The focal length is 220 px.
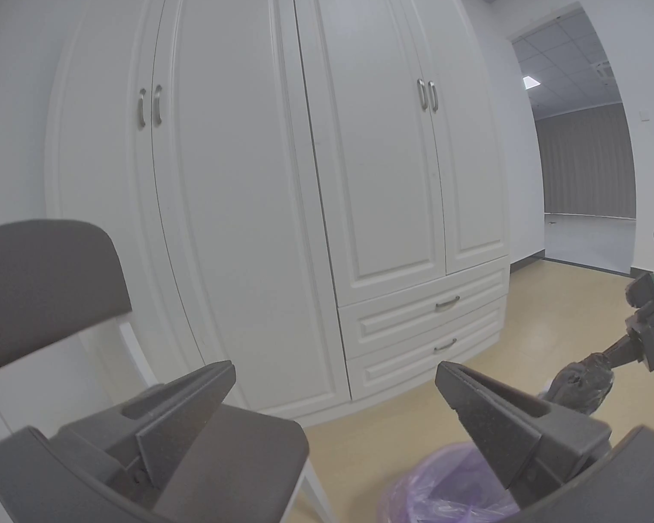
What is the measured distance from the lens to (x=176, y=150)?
43.8 centimetres

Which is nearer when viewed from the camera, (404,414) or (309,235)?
(309,235)

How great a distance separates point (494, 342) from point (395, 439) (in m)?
0.691

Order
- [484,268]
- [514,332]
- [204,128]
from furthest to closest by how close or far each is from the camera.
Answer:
1. [514,332]
2. [484,268]
3. [204,128]

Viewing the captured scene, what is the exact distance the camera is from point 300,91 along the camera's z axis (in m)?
0.482

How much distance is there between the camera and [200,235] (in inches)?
19.34

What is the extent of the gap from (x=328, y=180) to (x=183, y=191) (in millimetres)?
358

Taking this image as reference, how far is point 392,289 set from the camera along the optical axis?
65.4 cm

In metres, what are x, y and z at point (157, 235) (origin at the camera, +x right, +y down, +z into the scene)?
(-0.411, -0.061, 0.463)

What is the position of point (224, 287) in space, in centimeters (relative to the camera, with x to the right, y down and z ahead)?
(-25.8, 6.6, 52.8)

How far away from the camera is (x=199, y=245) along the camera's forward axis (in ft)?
1.624

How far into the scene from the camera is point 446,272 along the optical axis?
27.64 inches

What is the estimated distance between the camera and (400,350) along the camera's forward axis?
0.709 m

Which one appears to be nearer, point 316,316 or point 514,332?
point 316,316

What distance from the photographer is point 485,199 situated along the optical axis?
70.4cm

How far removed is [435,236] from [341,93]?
50.9 cm

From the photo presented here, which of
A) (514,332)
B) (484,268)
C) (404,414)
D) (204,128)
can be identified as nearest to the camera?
(204,128)

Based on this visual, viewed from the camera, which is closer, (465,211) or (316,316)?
(316,316)

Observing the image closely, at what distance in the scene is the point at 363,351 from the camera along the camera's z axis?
66.8 cm

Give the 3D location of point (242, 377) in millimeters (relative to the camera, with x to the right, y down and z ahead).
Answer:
(-246, 335, 582)

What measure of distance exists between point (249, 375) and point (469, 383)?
657mm

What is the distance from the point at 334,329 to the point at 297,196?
38.1 cm

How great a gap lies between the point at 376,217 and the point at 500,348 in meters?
0.912
